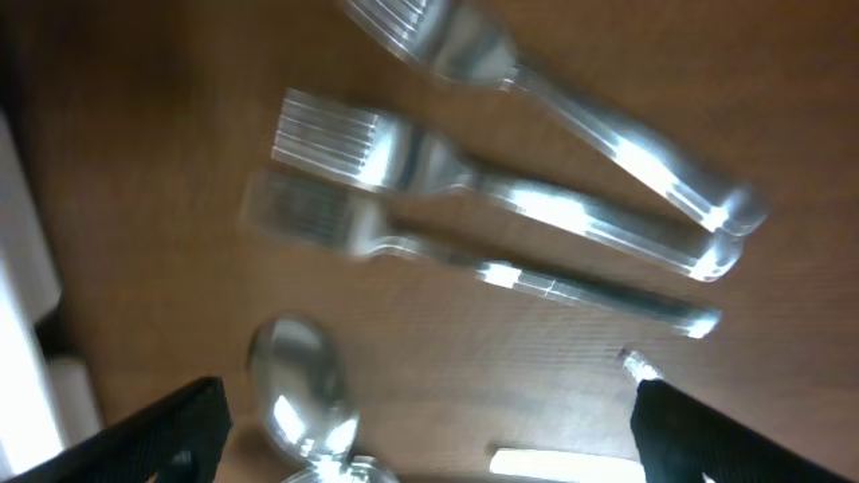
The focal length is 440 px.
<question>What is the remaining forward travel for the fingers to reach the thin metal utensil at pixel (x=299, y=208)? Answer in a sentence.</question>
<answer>The fingertips would come level with the thin metal utensil at pixel (x=299, y=208) after a forward move of 9.4 cm.</answer>
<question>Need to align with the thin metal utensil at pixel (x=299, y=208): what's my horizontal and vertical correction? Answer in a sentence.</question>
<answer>Lining up the fingers on the thin metal utensil at pixel (x=299, y=208) means moving them 5.2 cm left and 0.9 cm up.</answer>
